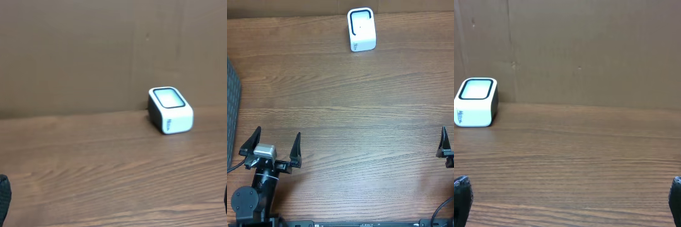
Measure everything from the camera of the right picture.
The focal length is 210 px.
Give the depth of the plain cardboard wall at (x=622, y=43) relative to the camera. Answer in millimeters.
That's 575 millimeters.

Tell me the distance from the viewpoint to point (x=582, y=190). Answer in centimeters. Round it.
That's 33 centimeters.

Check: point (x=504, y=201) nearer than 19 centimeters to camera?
no

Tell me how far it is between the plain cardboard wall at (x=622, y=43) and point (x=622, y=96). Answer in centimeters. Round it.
Straight line: 16 centimeters.

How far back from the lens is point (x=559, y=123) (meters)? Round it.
0.54 meters.

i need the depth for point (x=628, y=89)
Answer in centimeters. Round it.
The depth is 63 centimeters.

